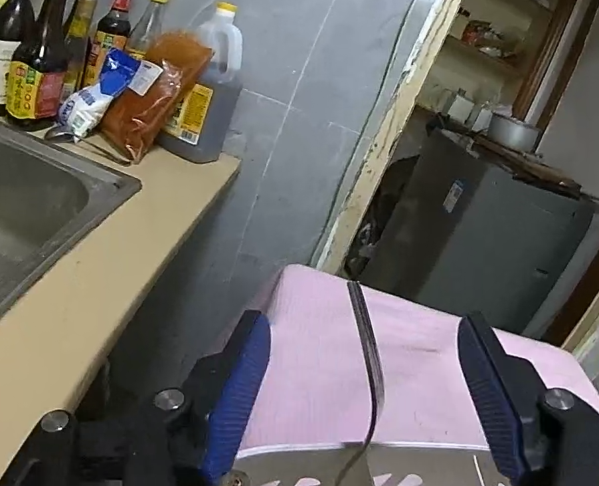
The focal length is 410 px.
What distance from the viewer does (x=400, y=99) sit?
664 millimetres

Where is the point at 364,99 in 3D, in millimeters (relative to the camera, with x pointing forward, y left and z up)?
(666, -107, 245)

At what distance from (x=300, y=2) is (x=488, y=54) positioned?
1.53m

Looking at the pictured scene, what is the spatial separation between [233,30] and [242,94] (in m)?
0.13

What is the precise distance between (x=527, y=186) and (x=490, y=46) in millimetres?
1055

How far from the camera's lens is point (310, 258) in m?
0.81

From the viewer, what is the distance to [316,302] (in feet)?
1.44

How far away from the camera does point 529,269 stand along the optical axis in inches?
46.96

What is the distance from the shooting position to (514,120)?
1302 mm

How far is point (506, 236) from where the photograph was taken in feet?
3.72

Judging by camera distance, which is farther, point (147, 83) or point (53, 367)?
point (147, 83)

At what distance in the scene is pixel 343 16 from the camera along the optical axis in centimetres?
60.2

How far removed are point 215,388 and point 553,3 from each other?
2248 mm

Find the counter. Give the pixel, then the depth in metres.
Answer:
[56, 317], 0.282 metres

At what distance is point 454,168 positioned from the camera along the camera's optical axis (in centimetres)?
122.4

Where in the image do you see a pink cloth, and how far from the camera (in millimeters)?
[417,351], 415 millimeters

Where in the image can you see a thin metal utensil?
(374, 372)

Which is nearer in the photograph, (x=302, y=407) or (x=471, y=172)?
(x=302, y=407)

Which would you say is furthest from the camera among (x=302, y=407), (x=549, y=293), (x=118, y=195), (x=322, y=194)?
(x=549, y=293)

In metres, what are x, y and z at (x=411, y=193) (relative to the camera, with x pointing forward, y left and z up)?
(1.521, -0.427, 0.188)
